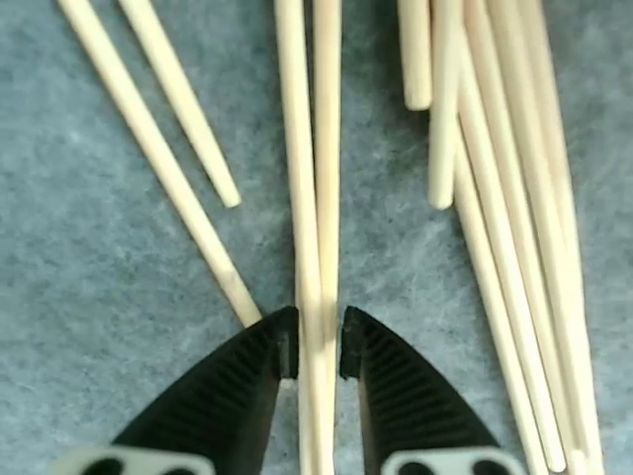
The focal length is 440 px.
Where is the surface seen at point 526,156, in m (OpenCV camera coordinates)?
(0.047, -0.019, 0.105)

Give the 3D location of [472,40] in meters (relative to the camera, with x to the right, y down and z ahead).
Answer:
(0.031, -0.043, 0.096)

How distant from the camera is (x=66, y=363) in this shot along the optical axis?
0.455 feet

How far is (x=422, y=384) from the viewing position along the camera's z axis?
0.095 metres

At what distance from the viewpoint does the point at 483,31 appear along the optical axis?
9.6 cm

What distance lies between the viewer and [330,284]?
0.123 meters

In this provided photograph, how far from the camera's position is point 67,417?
0.485 ft

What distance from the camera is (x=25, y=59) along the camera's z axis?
10.4 centimetres

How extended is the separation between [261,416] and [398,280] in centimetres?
5.2

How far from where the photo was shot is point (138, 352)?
5.38 inches

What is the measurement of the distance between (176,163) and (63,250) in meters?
0.043

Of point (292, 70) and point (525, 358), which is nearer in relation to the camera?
point (292, 70)

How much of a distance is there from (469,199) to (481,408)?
0.239 ft

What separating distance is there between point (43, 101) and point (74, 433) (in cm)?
10.9

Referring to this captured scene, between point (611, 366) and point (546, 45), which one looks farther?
point (611, 366)

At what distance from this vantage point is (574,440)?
0.139m

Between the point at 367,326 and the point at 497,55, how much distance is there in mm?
70

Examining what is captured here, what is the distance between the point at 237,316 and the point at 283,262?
2.2cm

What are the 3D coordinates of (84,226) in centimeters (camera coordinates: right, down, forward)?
(-6.5, -0.3, 12.0)

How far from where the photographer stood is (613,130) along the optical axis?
10.8 centimetres

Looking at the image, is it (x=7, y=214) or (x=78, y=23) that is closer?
(x=78, y=23)
